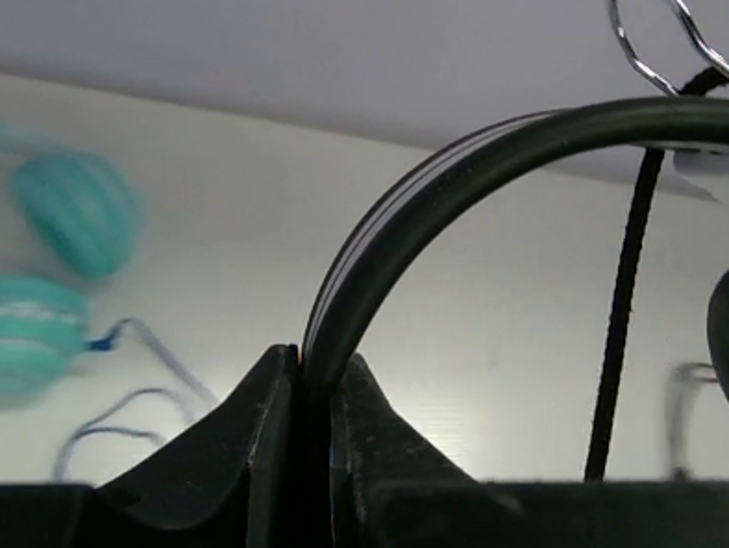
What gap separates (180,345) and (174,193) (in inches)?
4.66

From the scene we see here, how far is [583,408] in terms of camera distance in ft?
1.937

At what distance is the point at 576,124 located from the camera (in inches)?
4.88

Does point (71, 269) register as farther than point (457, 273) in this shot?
No

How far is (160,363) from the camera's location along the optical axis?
0.482 metres

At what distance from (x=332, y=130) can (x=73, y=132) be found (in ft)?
0.679

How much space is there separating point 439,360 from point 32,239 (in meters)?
0.306

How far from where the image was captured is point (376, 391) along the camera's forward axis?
0.116m

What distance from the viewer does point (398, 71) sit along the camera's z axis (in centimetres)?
55.3

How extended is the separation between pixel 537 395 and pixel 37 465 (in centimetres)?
36.8

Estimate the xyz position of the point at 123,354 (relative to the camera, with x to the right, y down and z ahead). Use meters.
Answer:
(-0.161, 0.054, 0.476)

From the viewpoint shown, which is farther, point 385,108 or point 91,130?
point 385,108

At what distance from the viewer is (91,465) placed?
0.442 meters

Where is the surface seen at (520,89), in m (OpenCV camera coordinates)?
(0.124, -0.146, 0.580)

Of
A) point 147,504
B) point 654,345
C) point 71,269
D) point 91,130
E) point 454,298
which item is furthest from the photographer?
point 654,345

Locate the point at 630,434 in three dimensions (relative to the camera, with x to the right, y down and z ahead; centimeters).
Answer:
(21.8, 13.2, 59.7)

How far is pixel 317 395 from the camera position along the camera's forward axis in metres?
0.118

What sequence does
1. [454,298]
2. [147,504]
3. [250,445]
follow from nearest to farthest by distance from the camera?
1. [147,504]
2. [250,445]
3. [454,298]

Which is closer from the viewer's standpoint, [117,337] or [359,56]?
[117,337]

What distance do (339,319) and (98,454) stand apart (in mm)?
377

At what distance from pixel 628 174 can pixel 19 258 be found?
54.2cm

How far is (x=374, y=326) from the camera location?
552mm

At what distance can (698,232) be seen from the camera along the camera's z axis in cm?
72.4
